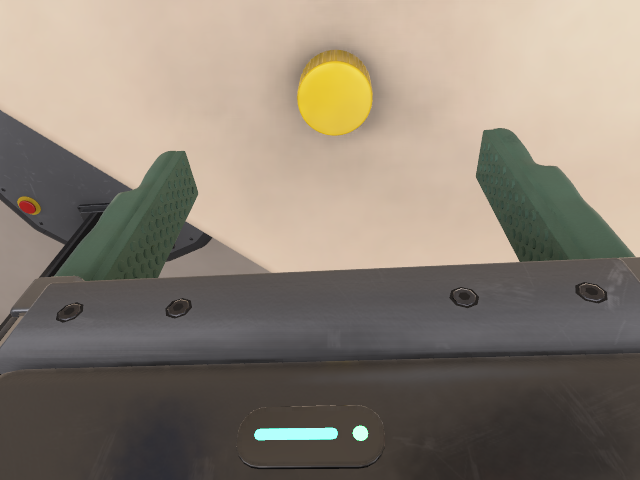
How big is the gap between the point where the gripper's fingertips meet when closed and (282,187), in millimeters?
66

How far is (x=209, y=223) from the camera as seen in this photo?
0.783 feet

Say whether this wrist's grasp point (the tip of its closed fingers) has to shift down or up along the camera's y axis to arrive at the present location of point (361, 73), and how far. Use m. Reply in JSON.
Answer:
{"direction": "up", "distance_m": 0.037}

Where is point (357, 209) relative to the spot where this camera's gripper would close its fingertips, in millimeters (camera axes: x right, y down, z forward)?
(16, 13, 68)

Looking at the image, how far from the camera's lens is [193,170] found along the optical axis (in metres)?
0.217

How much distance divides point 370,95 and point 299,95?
0.097 feet

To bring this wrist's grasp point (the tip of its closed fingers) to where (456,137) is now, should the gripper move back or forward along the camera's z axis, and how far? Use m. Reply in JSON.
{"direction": "forward", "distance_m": 0.040}

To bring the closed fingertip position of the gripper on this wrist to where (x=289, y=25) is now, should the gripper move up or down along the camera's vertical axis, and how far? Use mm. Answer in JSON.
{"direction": "up", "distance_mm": 60}

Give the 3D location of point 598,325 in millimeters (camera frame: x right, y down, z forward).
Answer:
(43, 13, 64)

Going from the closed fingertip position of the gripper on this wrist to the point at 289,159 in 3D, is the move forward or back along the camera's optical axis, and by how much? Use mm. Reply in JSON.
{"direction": "forward", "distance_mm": 50}

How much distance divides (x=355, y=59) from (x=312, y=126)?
33mm

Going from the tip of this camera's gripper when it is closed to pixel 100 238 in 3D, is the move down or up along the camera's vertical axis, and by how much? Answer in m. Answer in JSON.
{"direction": "down", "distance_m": 0.029}

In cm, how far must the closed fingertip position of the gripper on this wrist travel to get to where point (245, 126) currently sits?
6.2

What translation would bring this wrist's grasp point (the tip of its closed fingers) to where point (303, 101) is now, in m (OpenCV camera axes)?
(-0.012, -0.028, 0.013)

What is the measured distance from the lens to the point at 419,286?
0.074 meters

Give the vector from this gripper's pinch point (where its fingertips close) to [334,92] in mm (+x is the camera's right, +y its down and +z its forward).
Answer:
(1, -31, 10)

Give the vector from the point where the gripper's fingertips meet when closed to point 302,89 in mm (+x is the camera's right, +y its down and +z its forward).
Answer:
(-12, -32, 10)

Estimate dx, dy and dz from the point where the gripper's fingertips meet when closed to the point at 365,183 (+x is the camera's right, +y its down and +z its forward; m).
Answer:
(0.019, 0.000, 0.058)

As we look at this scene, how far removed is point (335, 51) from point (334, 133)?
0.033 metres

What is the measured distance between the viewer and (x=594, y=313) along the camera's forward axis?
0.216ft
